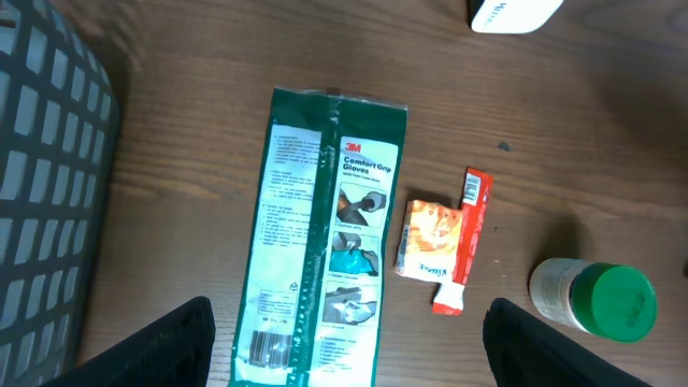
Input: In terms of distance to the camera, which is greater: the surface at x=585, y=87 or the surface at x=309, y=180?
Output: the surface at x=585, y=87
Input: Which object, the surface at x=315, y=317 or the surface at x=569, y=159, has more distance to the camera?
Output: the surface at x=569, y=159
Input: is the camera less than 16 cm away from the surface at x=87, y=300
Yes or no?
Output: no
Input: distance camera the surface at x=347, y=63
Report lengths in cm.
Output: 37.2 cm
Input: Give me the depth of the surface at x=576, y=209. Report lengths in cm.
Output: 39.6 cm
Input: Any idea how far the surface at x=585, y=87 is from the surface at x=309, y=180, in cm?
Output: 35.2 cm
